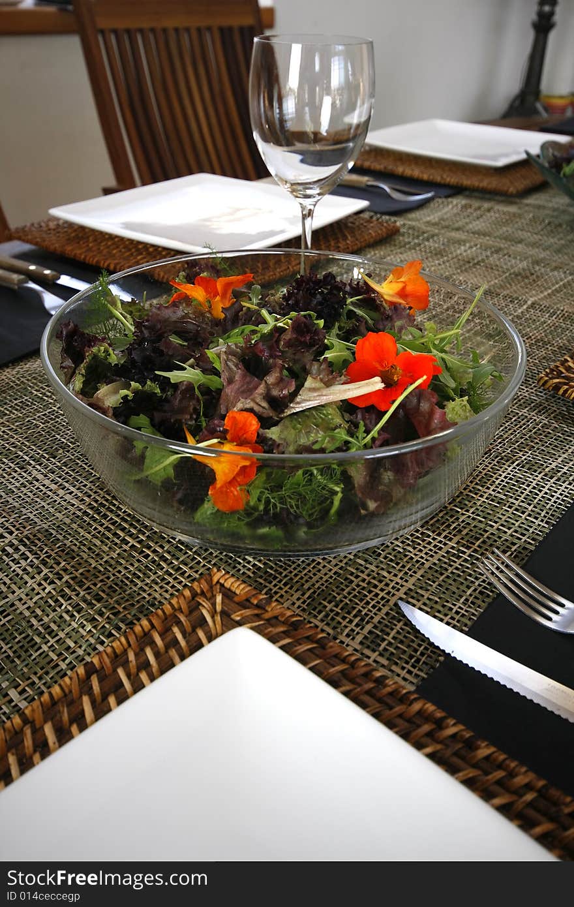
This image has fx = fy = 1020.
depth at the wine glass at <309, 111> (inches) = 31.4
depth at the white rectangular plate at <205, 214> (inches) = 41.7
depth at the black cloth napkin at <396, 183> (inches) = 50.4
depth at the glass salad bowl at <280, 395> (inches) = 25.5
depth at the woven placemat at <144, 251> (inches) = 39.0
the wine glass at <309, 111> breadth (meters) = 0.094
